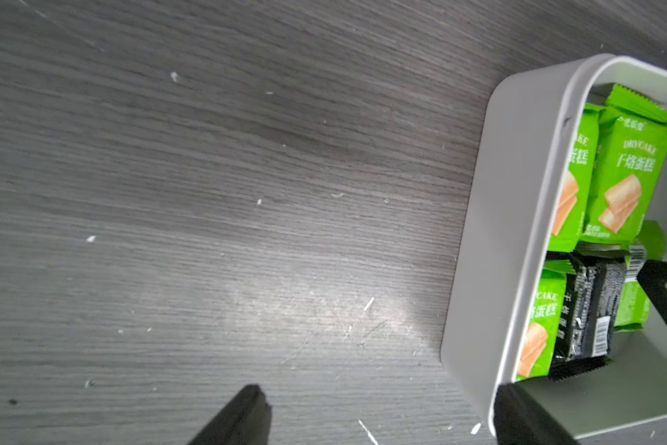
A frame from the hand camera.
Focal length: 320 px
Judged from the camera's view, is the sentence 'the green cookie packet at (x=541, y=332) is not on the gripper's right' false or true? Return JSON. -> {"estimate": "false"}
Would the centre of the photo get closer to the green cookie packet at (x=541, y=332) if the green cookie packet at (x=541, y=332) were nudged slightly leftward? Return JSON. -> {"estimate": "yes"}
